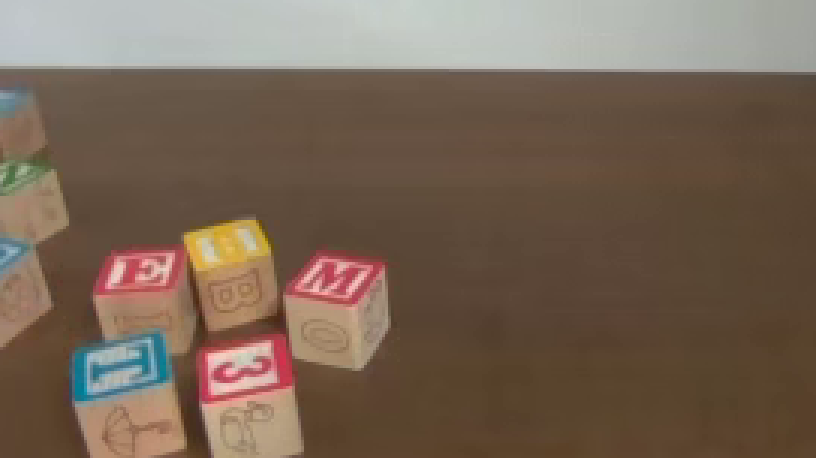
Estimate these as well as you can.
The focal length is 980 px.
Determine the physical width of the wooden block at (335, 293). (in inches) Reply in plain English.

About 1.5 in.

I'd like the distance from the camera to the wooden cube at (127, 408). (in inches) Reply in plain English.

Roughly 12.7 in from the viewpoint.

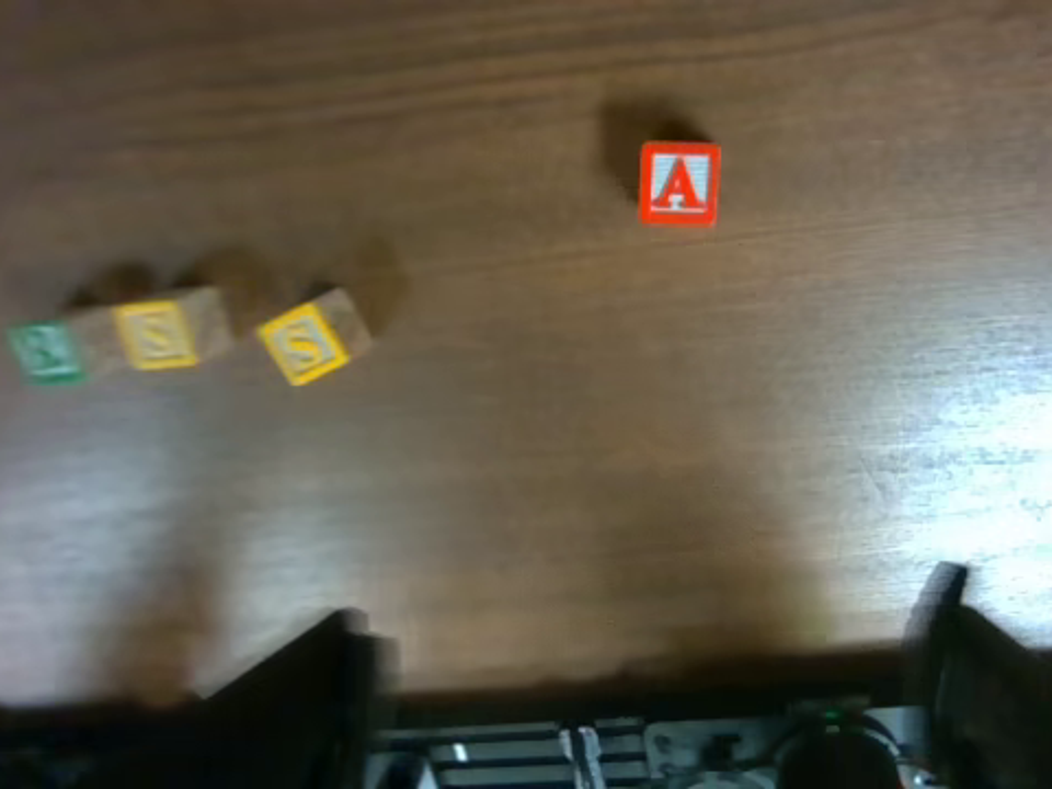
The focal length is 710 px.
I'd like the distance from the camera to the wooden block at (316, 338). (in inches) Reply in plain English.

Roughly 12.6 in from the viewpoint.

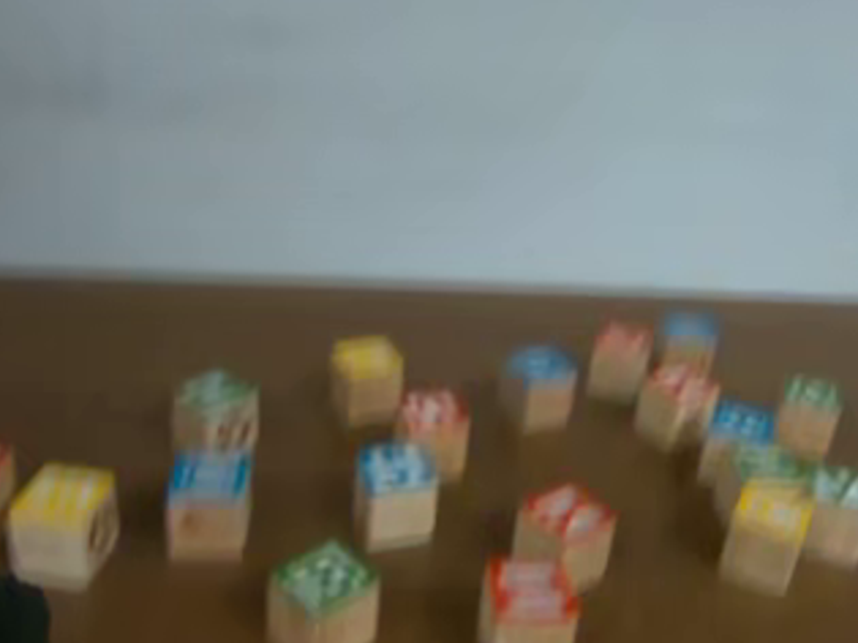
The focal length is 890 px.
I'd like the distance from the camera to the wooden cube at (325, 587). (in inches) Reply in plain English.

Roughly 12.6 in from the viewpoint.

